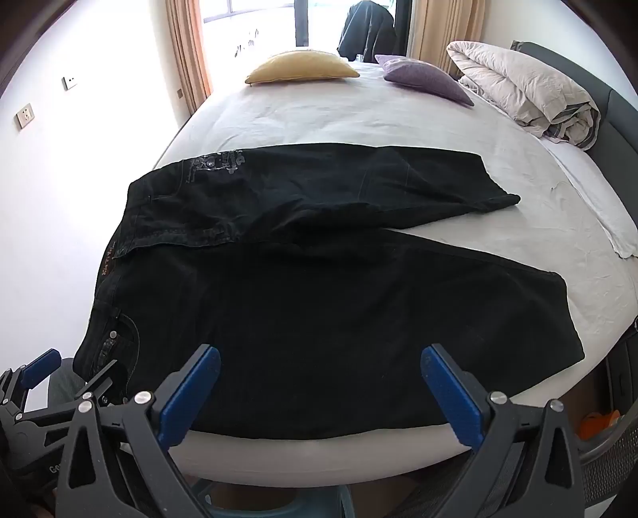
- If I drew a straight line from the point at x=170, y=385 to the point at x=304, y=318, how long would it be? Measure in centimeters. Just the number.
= 16.5
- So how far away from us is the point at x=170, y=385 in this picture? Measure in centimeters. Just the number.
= 7.1
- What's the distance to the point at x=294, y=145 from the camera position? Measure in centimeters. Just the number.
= 36.9
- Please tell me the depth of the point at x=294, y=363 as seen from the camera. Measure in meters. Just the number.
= 0.208
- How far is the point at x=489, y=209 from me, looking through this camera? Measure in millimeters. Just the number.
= 338
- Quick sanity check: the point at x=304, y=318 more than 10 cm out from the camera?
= Yep
